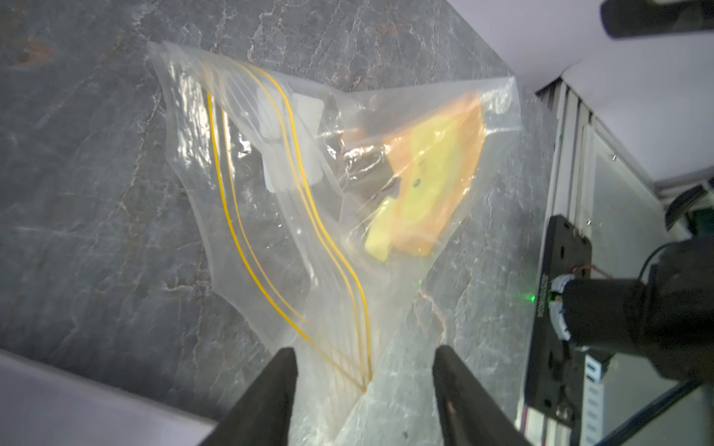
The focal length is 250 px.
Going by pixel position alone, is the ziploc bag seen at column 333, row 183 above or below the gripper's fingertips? In the frame, the ziploc bag seen at column 333, row 183 is above the gripper's fingertips.
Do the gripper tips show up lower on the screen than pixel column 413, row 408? No.
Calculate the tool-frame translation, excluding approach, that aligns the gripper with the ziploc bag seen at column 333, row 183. Shift 19 mm to the left and 28 mm up.
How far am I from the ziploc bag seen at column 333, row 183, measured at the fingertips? 116 mm, roughly.
